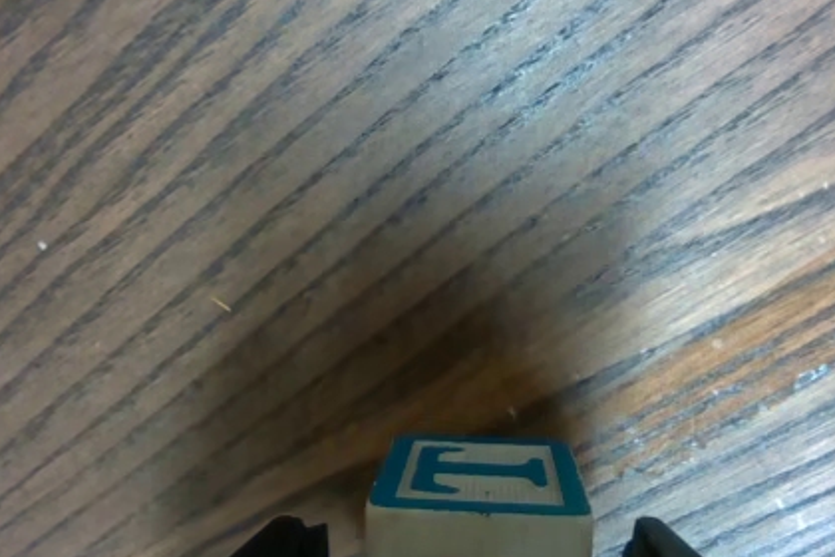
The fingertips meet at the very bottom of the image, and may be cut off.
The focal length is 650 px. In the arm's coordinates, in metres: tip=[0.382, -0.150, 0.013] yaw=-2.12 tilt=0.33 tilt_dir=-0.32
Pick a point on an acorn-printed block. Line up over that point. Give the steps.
Acorn-printed block: pixel (478, 512)
Going straight down, the gripper lands at: (445, 554)
Error right in the image ~ 0.005 m
Error up in the image ~ 0.011 m
Image right, in the arm's axes = (cos(yaw), sin(yaw)) = (cos(-2.12), sin(-2.12)) = (-0.522, -0.853)
Image up, in the arm's axes = (-sin(yaw), cos(yaw)) = (0.853, -0.522)
Move = error right * image right + error up * image up = 0.005 * (-0.522, -0.853) + 0.011 * (0.853, -0.522) = (0.007, -0.010) m
Target = tip + move = (0.382, -0.150) + (0.007, -0.010) = (0.389, -0.160) m
Distance to move = sqrt(0.007**2 + (-0.010)**2) = 0.012 m
Lined up before moving (within 0.02 m)? 0.012 < 0.02, so yes
